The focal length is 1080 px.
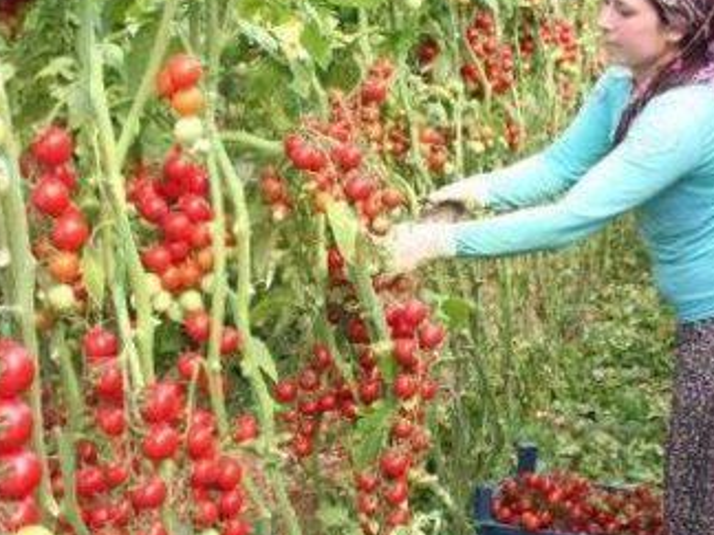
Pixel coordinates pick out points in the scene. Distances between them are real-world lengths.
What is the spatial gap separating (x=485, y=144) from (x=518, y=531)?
112 centimetres

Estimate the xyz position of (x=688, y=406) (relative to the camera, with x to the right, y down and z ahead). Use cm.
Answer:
(70, 29, 221)

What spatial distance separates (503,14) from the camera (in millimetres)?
3228

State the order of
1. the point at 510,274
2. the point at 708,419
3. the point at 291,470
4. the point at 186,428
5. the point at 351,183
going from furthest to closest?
1. the point at 510,274
2. the point at 291,470
3. the point at 708,419
4. the point at 351,183
5. the point at 186,428

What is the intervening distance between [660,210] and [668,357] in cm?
255

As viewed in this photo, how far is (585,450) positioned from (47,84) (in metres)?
2.66

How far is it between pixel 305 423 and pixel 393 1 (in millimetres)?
951

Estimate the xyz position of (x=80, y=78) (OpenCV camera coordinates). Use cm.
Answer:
(-30, -20, 119)

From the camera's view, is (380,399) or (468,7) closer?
(380,399)

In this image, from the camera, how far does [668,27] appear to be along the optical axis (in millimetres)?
2003

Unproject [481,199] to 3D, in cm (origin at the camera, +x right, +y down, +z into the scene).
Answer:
(26, -14, 225)

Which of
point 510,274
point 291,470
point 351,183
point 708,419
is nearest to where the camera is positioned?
point 351,183

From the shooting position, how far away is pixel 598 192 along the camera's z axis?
1.91 meters

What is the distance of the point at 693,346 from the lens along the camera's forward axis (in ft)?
7.23

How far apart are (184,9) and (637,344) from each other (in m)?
3.58

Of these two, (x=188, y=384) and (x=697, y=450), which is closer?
(x=188, y=384)

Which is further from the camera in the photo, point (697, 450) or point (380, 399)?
point (697, 450)

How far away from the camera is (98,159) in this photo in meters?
1.21

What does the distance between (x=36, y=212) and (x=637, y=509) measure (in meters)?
1.86

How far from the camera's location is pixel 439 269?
113 inches

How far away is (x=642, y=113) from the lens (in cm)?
202

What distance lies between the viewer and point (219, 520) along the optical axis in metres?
1.38

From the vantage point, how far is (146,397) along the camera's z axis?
3.96 feet
